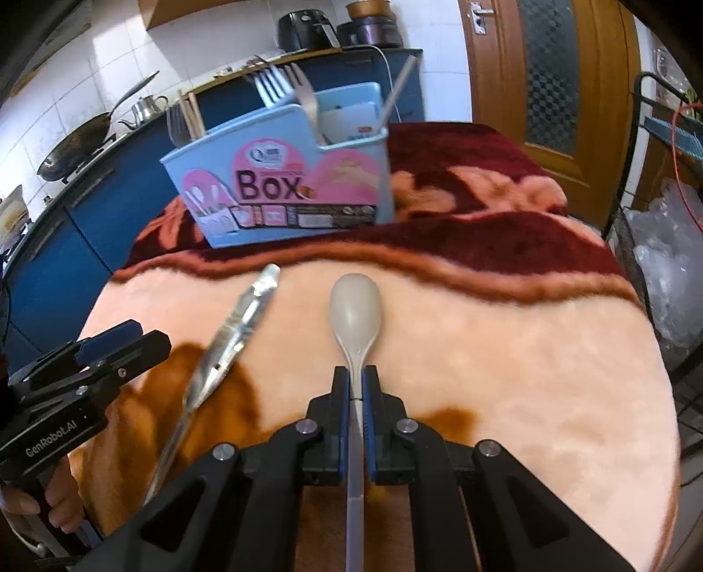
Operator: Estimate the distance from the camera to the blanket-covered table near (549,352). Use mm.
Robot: approximately 112 mm
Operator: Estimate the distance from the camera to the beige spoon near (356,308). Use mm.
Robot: approximately 140 mm
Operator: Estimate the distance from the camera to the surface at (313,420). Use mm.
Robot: approximately 82 mm
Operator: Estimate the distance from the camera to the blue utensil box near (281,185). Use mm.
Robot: approximately 181 mm
